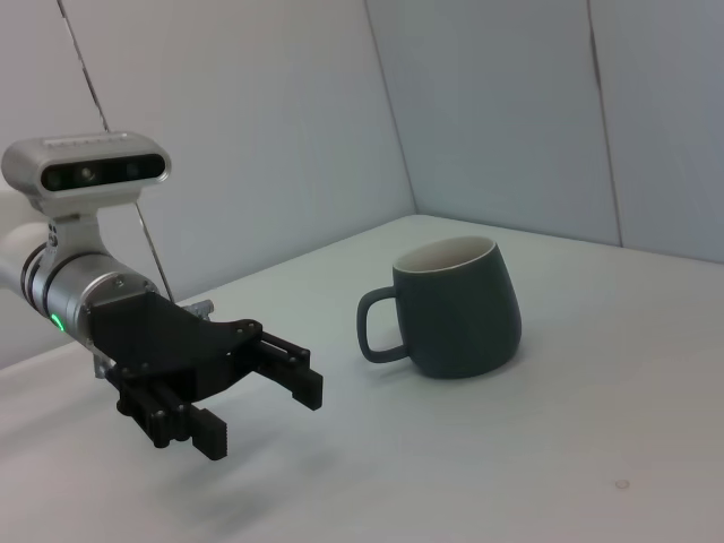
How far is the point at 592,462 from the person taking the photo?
0.391m

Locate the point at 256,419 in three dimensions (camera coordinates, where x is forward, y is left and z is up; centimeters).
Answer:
(53.4, 8.8, -11.4)

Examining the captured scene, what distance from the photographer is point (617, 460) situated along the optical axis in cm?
38.7

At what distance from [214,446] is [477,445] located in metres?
0.166

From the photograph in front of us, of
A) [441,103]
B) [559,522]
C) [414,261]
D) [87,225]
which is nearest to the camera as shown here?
[559,522]

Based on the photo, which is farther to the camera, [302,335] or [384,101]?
[384,101]

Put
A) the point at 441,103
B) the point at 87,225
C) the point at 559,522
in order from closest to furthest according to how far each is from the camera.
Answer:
1. the point at 559,522
2. the point at 87,225
3. the point at 441,103

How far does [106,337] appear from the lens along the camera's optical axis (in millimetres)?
406

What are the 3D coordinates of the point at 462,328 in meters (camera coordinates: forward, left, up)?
(0.504, -0.068, -0.041)

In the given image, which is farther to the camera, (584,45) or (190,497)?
(584,45)

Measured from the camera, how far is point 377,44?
955 mm

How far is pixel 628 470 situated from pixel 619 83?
1.230 ft

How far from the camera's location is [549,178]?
2.442ft

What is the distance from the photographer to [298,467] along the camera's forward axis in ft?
1.497

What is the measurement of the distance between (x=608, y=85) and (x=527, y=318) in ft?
0.748

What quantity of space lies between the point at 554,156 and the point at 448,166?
0.203 meters

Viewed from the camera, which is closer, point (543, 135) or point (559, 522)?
point (559, 522)

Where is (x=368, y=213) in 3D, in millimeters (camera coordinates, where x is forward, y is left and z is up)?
(1010, 2, 89)

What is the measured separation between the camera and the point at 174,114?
861mm

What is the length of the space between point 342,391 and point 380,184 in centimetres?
52.2

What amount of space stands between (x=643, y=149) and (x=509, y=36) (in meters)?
0.192

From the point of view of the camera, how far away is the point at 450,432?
450mm

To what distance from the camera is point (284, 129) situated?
92.7 cm
